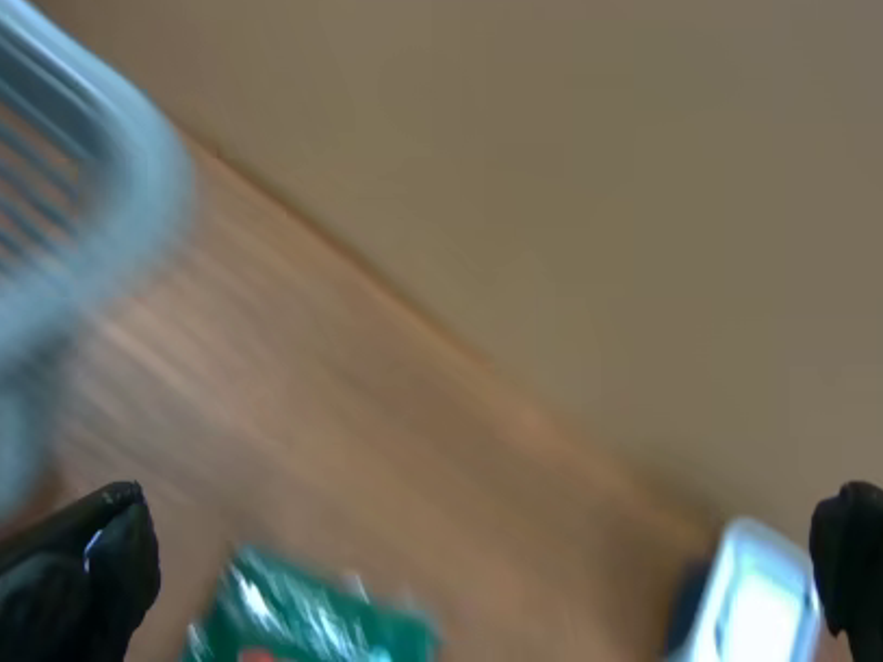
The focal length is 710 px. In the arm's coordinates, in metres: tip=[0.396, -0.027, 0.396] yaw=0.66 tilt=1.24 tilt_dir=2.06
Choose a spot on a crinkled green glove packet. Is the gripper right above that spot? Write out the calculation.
Crinkled green glove packet: at (280, 619)
Going straight down, the gripper lands: below the image
Gap right in the image ~ 0.048 m
Gap up in the image ~ 0.098 m
Image right, in the arm's axes = (cos(yaw), sin(yaw)) = (cos(0.66), sin(0.66)) = (0.790, 0.613)
Image up, in the arm's axes = (-sin(yaw), cos(yaw)) = (-0.613, 0.790)
Move = gap right * image right + gap up * image up = 0.048 * (0.790, 0.613) + 0.098 * (-0.613, 0.790) = (-0.022, 0.107) m
Target = tip + move = (0.396, -0.027) + (-0.022, 0.107) = (0.374, 0.080) m
Distance to move = sqrt((-0.022)**2 + 0.107**2) = 0.109 m
Lined up (within 0.02 m)? 0.109 >= 0.02, so no
